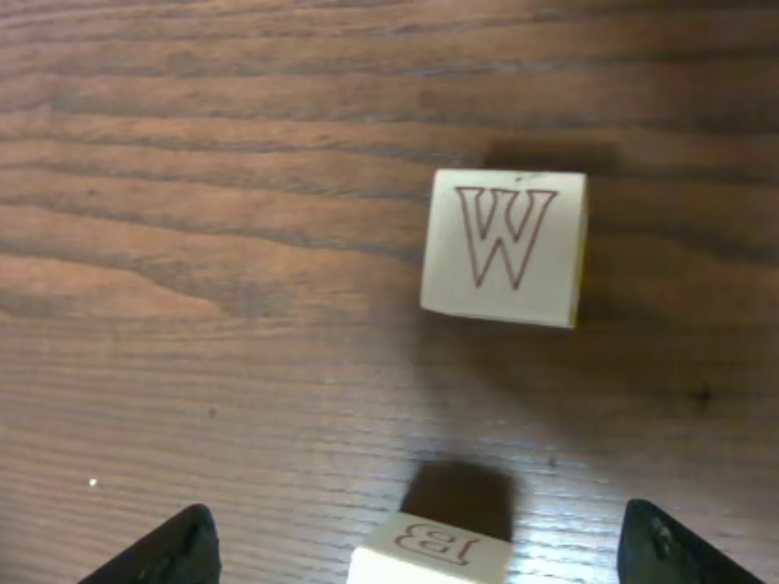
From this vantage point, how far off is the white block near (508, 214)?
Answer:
12.1 cm
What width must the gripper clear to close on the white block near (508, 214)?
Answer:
3.1 cm
